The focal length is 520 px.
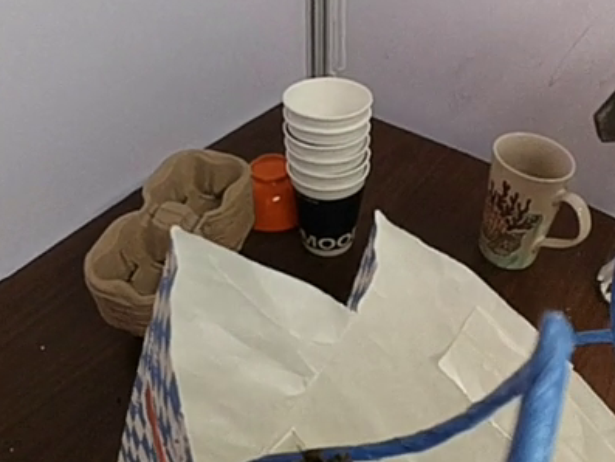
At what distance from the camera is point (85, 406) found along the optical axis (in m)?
0.456

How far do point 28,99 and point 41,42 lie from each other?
68mm

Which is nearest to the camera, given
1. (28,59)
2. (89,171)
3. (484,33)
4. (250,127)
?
(28,59)

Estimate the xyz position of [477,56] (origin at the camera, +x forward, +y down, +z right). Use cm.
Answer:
(72.8, -26.2, 25.7)

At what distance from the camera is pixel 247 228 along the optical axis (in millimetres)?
566

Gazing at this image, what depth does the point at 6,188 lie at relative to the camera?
550mm

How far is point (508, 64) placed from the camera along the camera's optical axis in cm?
70.1

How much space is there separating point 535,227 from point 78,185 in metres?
0.559

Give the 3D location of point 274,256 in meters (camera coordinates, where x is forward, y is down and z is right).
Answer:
(0.610, 0.030, -0.038)

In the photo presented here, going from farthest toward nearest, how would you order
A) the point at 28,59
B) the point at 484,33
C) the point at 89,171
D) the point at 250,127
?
the point at 250,127, the point at 484,33, the point at 89,171, the point at 28,59

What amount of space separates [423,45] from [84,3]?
1.680 feet

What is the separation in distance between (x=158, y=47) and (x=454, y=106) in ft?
1.531

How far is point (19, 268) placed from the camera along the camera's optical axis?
1.963 feet

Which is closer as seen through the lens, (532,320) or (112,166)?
(532,320)

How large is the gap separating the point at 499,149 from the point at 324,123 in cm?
20.2

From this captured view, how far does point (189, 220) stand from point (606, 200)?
0.607 meters

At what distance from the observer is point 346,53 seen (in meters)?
0.889

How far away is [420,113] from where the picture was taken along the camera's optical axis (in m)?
0.857

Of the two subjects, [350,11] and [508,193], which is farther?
[350,11]

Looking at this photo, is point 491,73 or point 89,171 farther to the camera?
point 491,73

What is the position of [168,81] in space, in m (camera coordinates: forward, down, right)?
(0.682, -0.205, -0.193)

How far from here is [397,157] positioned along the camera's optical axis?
2.493ft

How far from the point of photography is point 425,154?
0.763 metres
